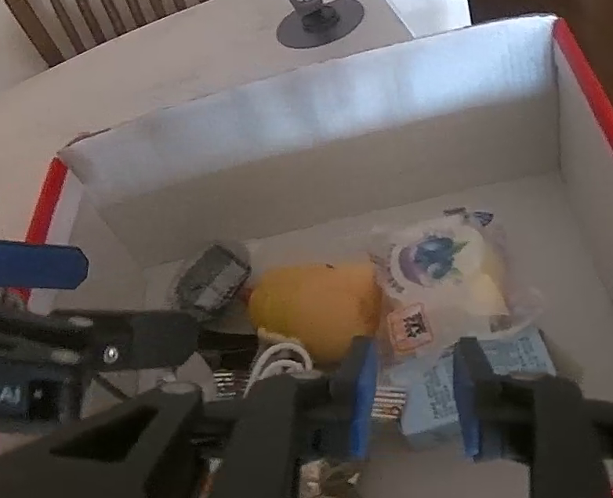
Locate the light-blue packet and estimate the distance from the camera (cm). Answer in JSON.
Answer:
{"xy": [435, 391], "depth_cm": 23.8}

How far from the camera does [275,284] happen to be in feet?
0.939

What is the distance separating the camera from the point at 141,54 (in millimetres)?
586

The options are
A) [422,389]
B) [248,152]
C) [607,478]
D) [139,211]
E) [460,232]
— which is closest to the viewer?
[607,478]

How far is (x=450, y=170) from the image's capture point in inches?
12.73

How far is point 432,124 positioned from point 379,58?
0.051 m

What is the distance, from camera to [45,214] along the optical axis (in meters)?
0.290

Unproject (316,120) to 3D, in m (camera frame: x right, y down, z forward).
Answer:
(0.004, -0.066, 0.297)

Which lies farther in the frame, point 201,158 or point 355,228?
point 355,228

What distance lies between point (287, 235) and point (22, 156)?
0.350 m

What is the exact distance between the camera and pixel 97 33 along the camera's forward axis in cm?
124.0

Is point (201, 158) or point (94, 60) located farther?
point (94, 60)

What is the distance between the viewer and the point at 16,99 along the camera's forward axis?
64.0 cm

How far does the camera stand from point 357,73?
276 millimetres

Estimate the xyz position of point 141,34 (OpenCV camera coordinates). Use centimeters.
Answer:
(-19.6, -23.9, 61.9)

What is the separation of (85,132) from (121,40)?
16.2 centimetres

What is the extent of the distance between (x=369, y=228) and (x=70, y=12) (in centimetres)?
116.0

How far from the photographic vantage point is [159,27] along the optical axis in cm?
61.2
